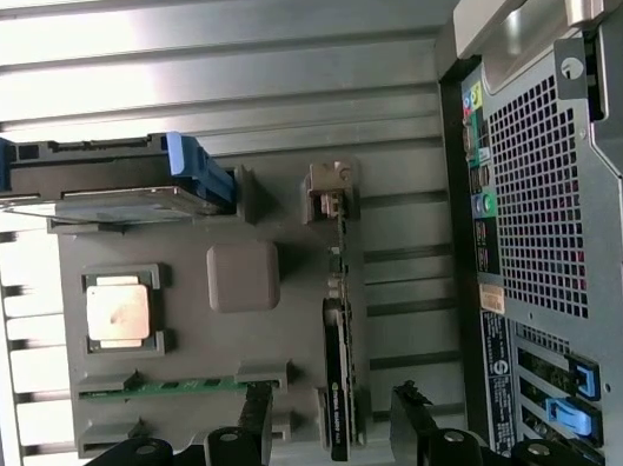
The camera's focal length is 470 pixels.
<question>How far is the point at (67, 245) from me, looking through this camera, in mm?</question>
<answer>329</answer>
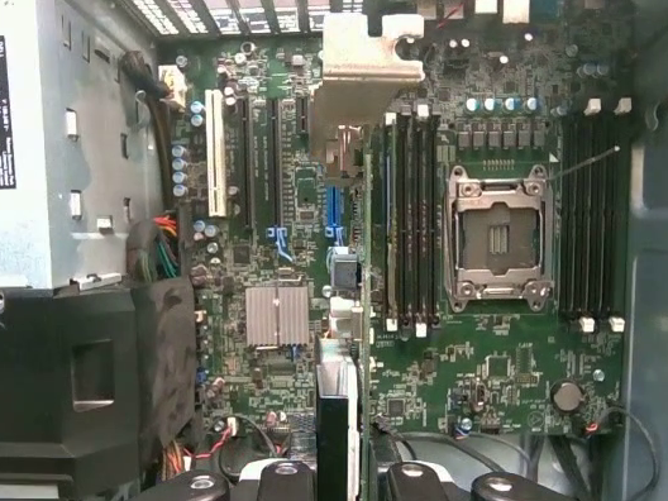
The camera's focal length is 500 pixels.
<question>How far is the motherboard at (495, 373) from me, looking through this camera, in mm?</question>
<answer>359</answer>
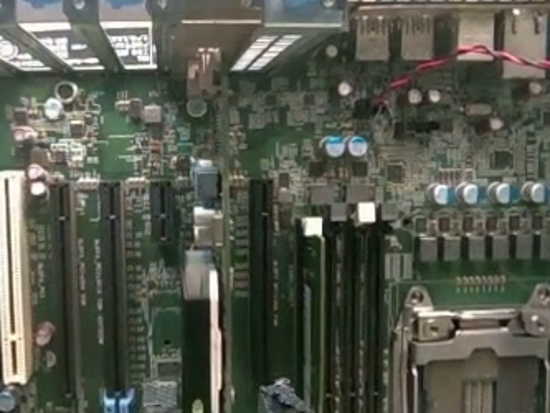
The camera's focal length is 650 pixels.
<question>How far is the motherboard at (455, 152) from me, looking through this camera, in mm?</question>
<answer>285</answer>
